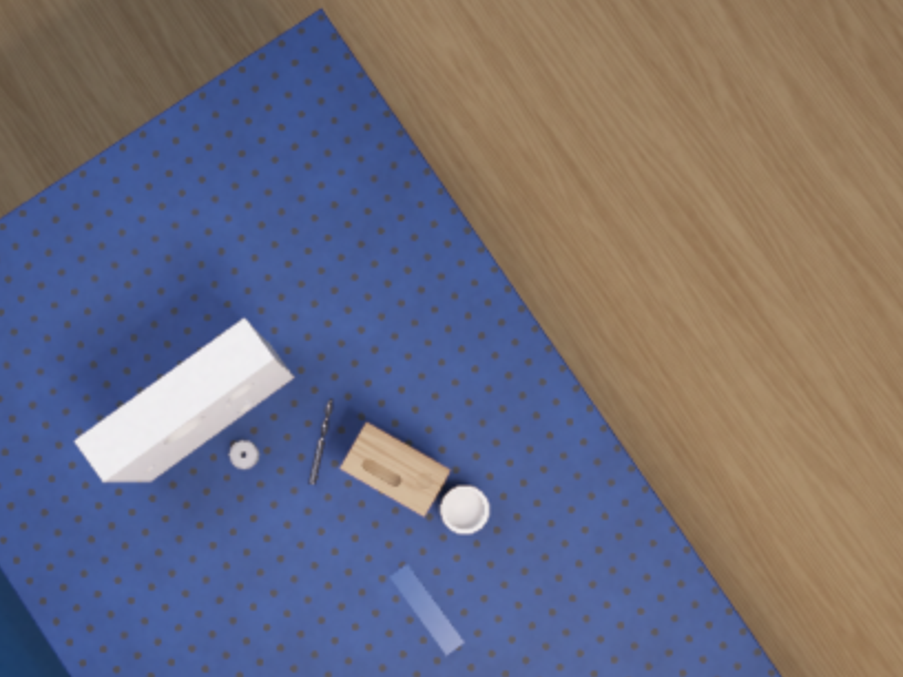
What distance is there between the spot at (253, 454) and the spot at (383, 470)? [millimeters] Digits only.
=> 118
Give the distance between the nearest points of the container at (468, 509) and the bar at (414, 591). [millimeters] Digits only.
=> 49
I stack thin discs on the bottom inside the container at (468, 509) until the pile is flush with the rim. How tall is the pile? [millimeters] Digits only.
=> 19
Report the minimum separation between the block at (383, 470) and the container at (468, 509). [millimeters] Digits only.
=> 8
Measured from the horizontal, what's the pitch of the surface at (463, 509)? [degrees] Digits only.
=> 1
